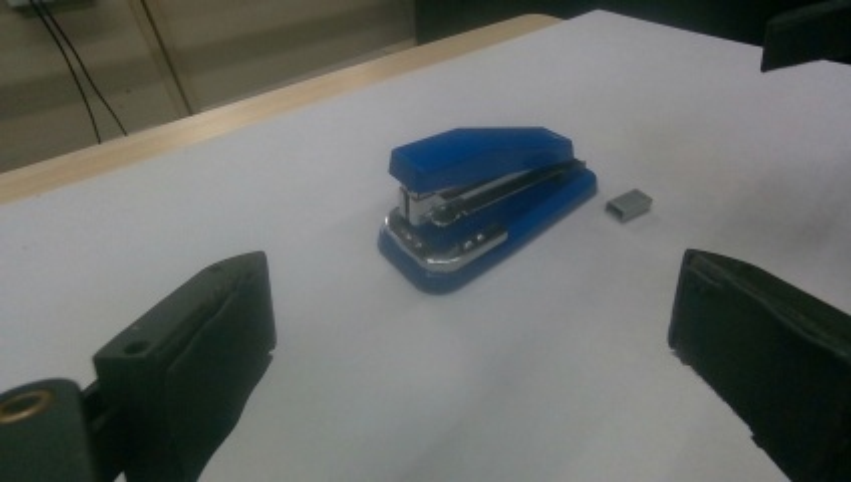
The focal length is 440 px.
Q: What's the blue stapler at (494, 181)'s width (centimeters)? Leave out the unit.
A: 7
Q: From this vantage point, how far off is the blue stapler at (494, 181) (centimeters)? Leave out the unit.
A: 23
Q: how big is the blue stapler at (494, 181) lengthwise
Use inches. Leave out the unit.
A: 4
